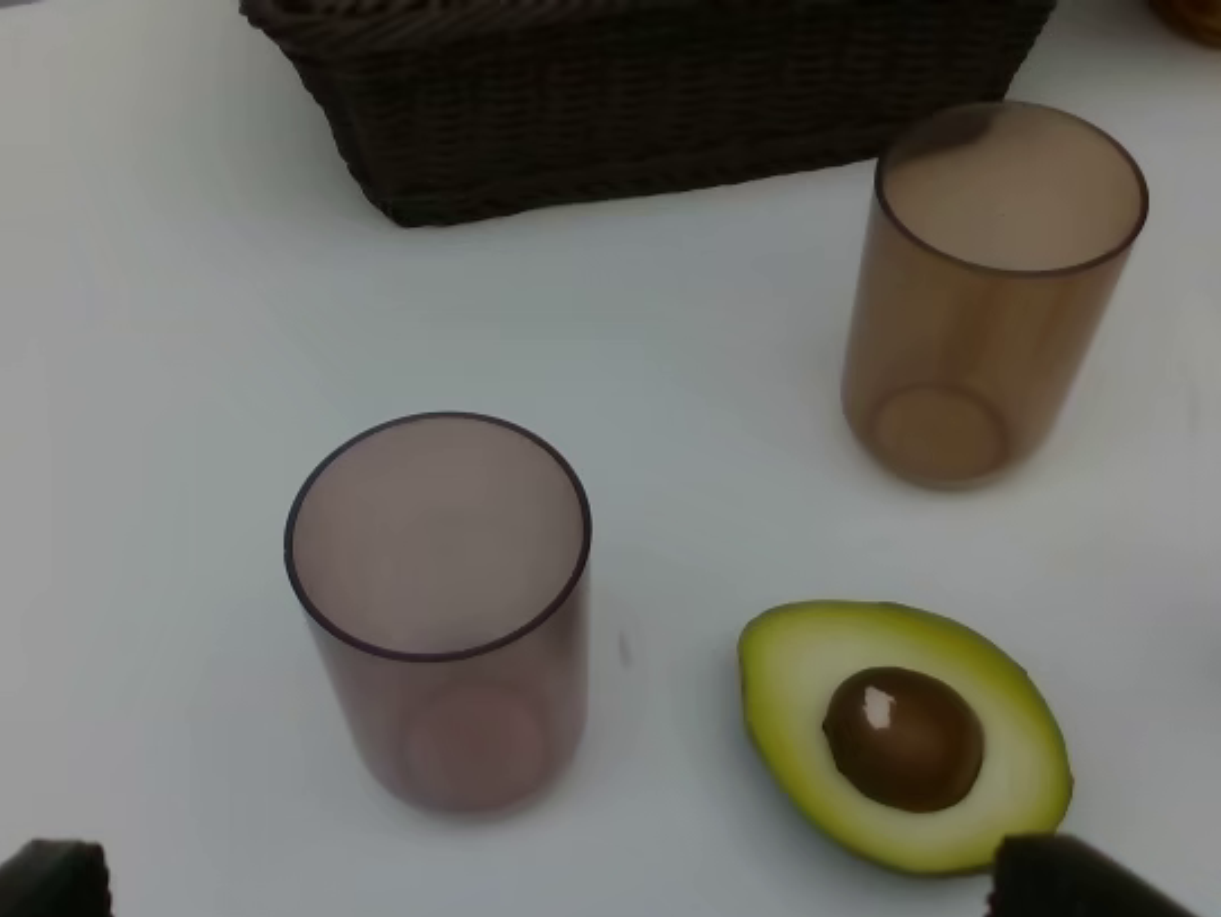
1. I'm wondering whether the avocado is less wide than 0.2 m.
yes
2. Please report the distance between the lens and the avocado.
0.341 m
